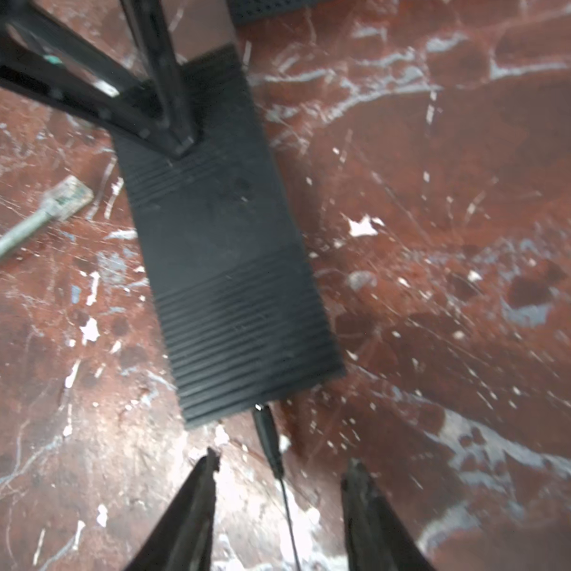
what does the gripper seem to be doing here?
it seems to be lining up with the cord of a flat black ribbed object on the table.

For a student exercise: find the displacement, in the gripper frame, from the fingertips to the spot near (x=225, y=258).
Left by 0.7 in / up by 1.6 in / forward by 2.3 in

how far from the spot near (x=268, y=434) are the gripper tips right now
1.8 in

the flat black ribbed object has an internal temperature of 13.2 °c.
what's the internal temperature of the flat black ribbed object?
its internal temperature is 13.2 °c.

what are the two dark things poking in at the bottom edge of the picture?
gripper fingers

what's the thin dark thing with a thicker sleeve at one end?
a cable

